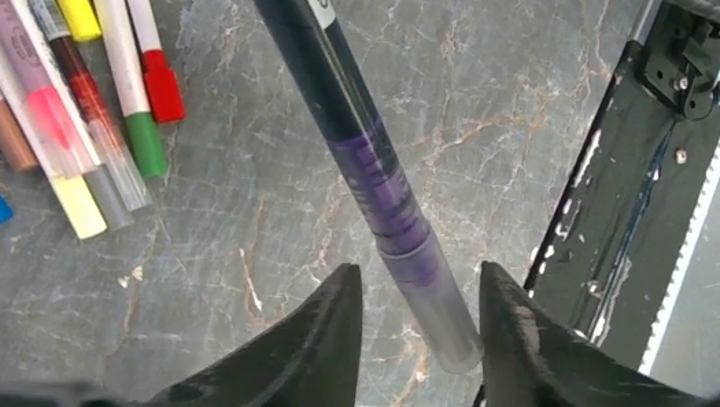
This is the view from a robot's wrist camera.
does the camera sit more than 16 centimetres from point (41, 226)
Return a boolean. True
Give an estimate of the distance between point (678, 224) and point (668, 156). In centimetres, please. About 5.2 centimetres.
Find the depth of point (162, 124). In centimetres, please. About 30.0 centimetres.
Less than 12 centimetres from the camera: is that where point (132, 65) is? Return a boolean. False
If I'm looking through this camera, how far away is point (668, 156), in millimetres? About 423 millimetres.
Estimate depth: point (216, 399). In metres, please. About 0.072 metres.
